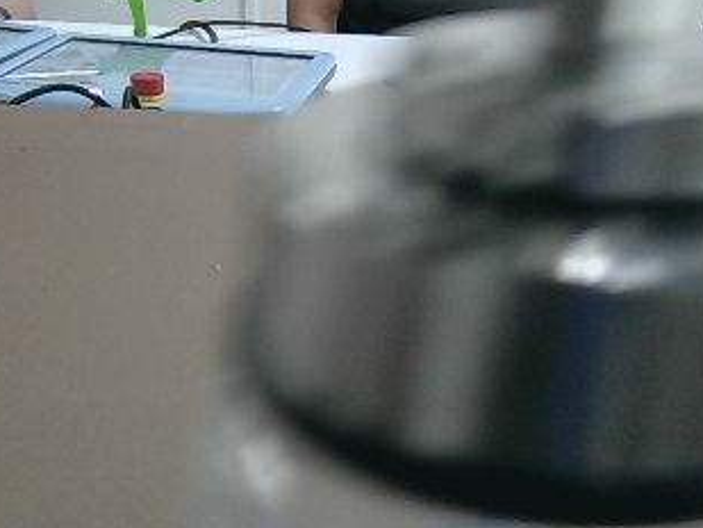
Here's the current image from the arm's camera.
I need to know if the point at <101, 37> is closer than 2000 mm to the camera.
(A) Yes
(B) No
(A) Yes
Is the point at <44, 497> more remote from the camera than the point at <110, 67>?
(A) Yes
(B) No
(B) No
What's the length of the vector from the point at <253, 262> to the point at <110, 67>?
(A) 903 mm
(B) 623 mm
(C) 429 mm
(B) 623 mm
The point at <230, 417> or the point at <214, 60>: which one is nearer the camera?
(A) the point at <214, 60>
(B) the point at <230, 417>
(B) the point at <230, 417>
Which is at less depth: the point at <253, 262> or the point at <203, 390>?
(A) the point at <253, 262>
(B) the point at <203, 390>
(B) the point at <203, 390>
What's the length of the vector from the point at <230, 417> to the point at <101, 37>?
(A) 1220 mm
(B) 853 mm
(B) 853 mm
In the actual world, the point at <214, 60> is how far from the point at <203, 390>?
(A) 1042 mm
(B) 743 mm
(C) 378 mm
(D) 530 mm
(B) 743 mm
